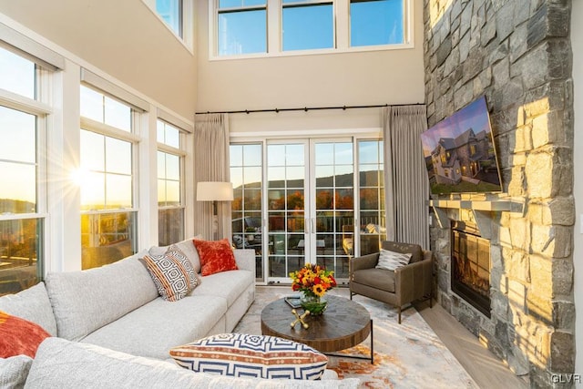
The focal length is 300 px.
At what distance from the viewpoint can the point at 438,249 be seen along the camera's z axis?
3.89m

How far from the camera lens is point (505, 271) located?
244 centimetres

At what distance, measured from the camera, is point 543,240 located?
2.02 m

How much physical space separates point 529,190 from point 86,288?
3163 millimetres

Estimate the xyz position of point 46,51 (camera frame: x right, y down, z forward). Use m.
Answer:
(-1.77, -1.04, 2.16)

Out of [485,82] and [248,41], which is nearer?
[485,82]

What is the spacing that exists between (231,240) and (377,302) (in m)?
2.27

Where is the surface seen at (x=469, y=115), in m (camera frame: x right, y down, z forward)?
(1.57, -0.70, 2.63)

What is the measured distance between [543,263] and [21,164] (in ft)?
12.1

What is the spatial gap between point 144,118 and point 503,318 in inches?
158

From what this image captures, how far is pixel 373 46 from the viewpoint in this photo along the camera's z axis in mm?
4410

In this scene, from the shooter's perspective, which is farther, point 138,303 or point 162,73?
point 162,73

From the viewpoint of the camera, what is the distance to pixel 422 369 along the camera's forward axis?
2.31 m

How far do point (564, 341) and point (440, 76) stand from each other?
3030mm

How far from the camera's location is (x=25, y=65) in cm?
213

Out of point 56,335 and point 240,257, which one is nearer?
point 56,335

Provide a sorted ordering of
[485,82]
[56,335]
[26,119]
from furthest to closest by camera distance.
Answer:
[485,82]
[26,119]
[56,335]

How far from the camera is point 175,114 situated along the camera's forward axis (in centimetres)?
401

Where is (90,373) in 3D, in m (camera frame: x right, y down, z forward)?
(-0.55, 0.49, 0.81)

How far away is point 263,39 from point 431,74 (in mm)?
2547

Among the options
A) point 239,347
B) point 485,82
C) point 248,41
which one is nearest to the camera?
point 239,347

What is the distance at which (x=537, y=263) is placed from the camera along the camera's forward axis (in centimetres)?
207

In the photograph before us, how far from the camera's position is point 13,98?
1.98 metres
